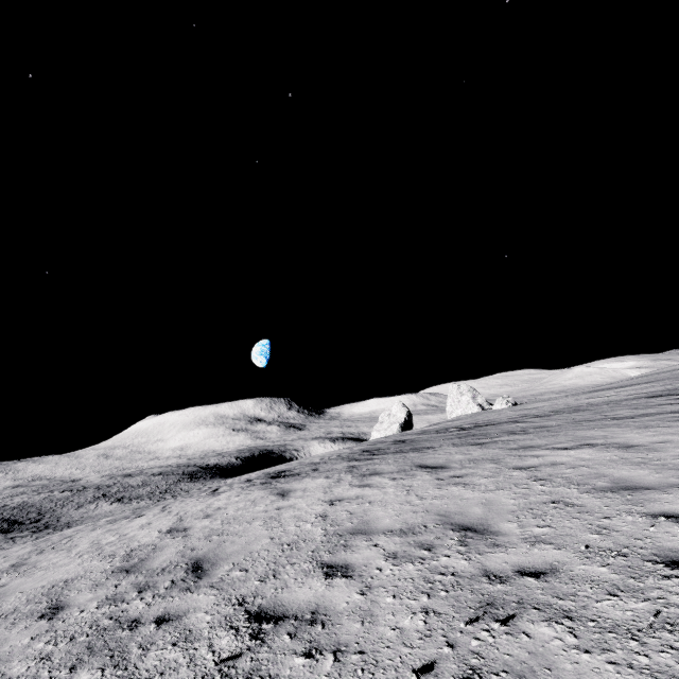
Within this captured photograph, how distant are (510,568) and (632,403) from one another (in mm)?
13804

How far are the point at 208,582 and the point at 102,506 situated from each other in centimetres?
9190

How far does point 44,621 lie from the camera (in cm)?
457

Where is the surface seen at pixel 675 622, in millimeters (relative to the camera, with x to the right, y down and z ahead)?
(2482, 2090, 2510)

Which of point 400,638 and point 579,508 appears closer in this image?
point 400,638

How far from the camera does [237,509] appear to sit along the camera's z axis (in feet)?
29.1

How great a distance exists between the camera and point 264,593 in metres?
4.07

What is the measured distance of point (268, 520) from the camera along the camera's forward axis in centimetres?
718

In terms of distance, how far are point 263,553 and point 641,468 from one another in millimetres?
6383

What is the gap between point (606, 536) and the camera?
3.85 meters

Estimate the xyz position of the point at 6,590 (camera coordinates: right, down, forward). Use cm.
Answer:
(-617, 465, 630)

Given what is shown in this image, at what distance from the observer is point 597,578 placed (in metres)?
3.16

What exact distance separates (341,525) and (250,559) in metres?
1.56

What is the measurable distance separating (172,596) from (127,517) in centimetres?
1139

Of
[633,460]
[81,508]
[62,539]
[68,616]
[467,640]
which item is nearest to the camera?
[467,640]

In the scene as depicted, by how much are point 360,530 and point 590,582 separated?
319 cm

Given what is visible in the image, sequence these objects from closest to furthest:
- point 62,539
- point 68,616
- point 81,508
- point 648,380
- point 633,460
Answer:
point 68,616 → point 633,460 → point 62,539 → point 648,380 → point 81,508

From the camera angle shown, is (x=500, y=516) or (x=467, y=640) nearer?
(x=467, y=640)

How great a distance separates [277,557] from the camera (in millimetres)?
5074

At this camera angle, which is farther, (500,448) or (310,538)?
(500,448)

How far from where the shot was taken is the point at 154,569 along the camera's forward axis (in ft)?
18.6

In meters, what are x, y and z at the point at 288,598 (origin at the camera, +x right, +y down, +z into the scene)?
(-0.58, 2.94, 3.85)

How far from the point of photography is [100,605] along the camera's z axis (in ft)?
15.4
